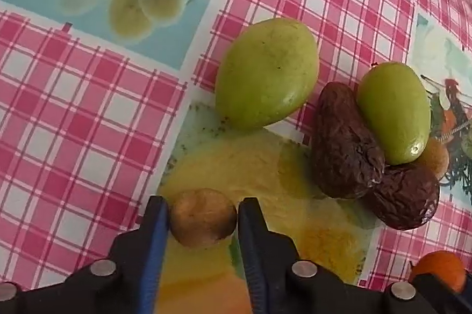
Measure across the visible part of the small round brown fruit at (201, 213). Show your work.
True size ≈ 2.2 cm
Endpoints: (198, 188), (207, 246)
Size in the image = √((207 − 198)² + (246 − 188)²) = 59 px
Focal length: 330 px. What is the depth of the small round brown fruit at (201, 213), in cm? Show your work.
Distance = focal length × true size / size in the image = 330 × 2.2 / 59 = 12.3 cm
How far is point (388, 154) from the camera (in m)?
0.132
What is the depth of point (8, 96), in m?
0.122
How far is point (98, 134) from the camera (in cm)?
12.8
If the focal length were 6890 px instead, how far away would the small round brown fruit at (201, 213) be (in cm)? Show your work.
Distance = focal length × true size / size in the image = 6890 × 2.2 / 59 = 256.9 cm
